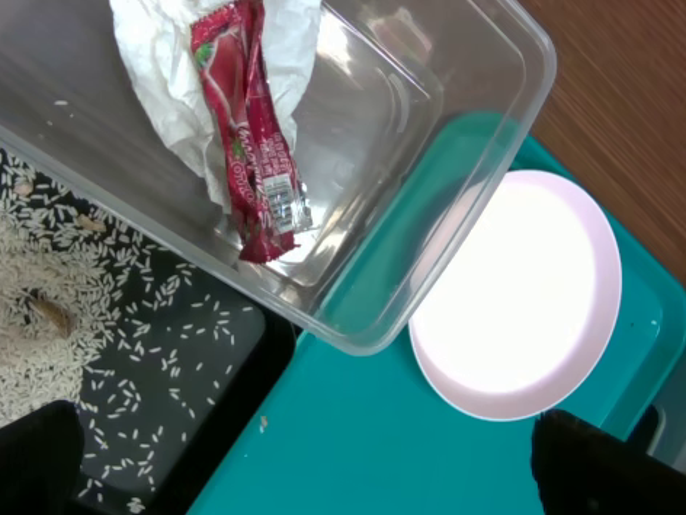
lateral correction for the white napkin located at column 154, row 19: Left
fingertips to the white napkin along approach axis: 19.6 cm
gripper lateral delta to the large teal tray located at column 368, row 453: 4.3 cm right
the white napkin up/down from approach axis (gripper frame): 7.7 cm up
